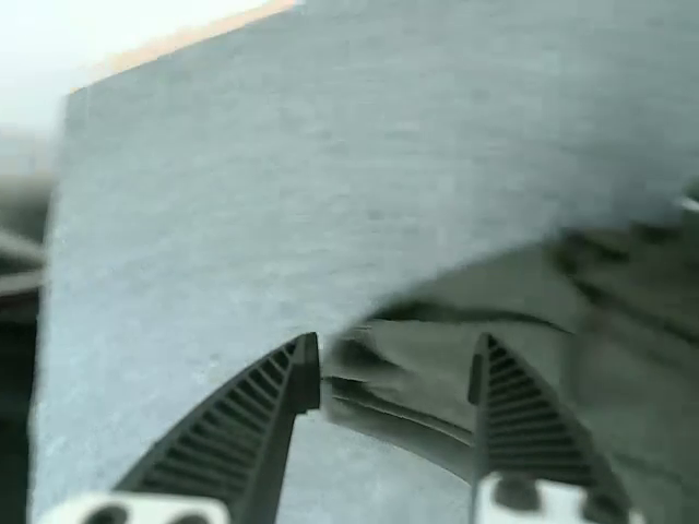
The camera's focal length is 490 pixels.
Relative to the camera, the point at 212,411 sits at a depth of 0.100m.
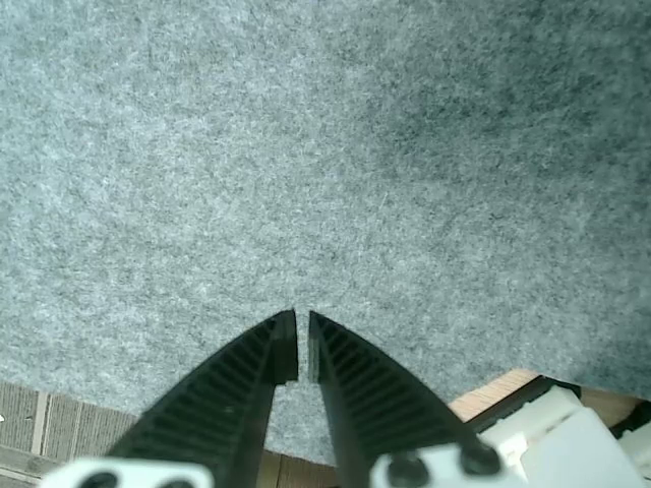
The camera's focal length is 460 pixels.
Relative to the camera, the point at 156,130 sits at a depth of 0.189m.
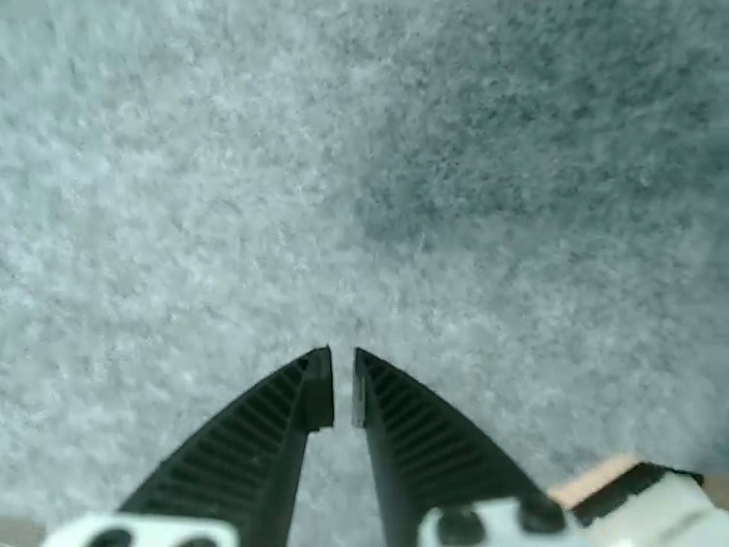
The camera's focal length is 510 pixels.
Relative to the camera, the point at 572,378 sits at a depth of 0.172m.
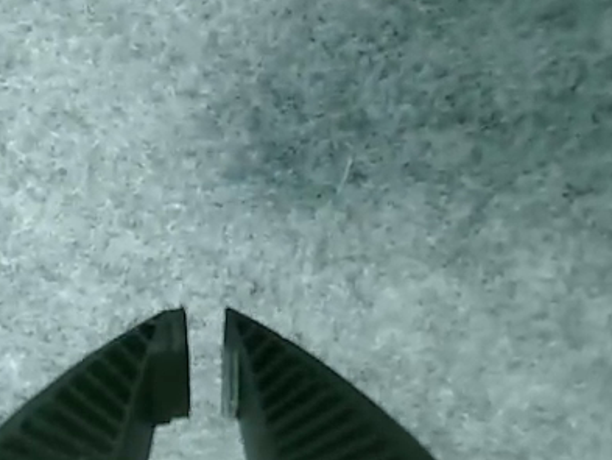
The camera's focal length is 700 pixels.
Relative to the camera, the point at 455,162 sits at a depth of 0.151m.
